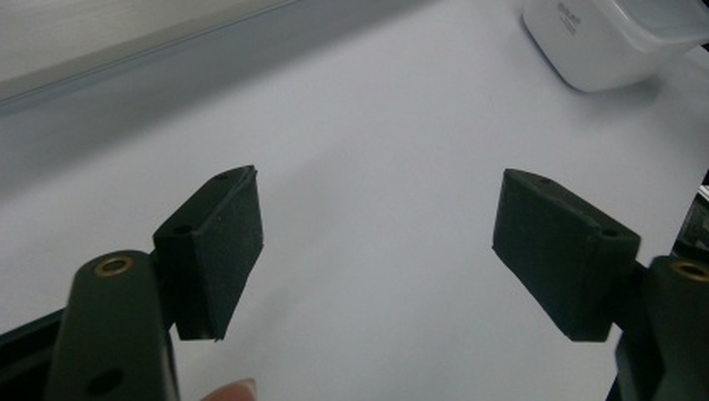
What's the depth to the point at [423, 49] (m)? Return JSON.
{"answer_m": 0.275}
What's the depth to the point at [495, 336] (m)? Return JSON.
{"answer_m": 0.193}
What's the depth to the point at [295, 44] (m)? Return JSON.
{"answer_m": 0.239}
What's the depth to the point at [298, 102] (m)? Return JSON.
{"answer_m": 0.220}
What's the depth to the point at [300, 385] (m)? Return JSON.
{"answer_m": 0.156}
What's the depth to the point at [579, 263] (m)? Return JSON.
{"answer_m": 0.078}
